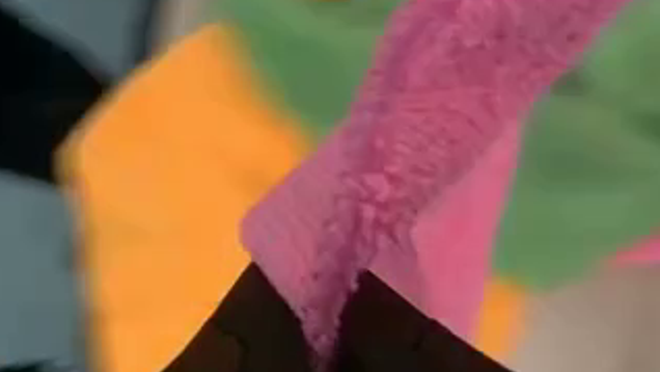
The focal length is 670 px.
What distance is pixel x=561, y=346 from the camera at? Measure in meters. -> About 0.386 m.
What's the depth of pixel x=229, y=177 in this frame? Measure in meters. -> About 0.445 m.
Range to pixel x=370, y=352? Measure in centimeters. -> About 7.1 cm.
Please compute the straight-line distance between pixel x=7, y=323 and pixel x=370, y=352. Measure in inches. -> About 66.3 in.
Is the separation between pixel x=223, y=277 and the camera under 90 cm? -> Yes.
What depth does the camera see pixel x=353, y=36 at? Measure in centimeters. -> About 39.6 cm.
